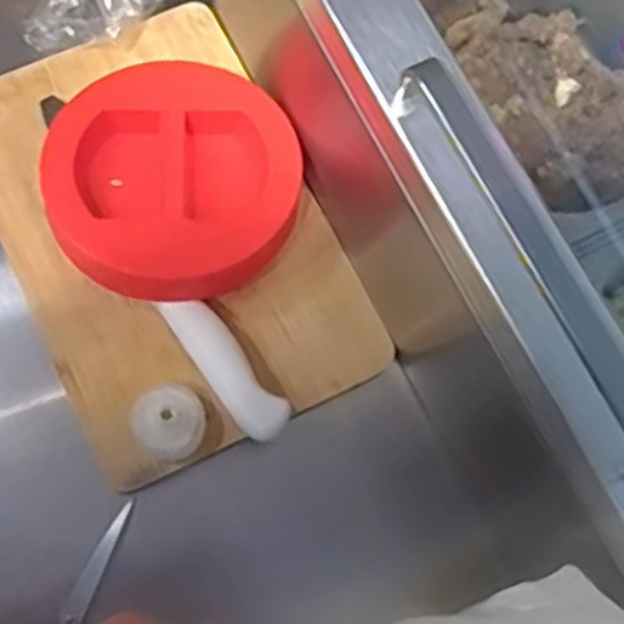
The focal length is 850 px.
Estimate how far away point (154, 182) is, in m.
0.524
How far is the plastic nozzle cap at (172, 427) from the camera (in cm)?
51.5
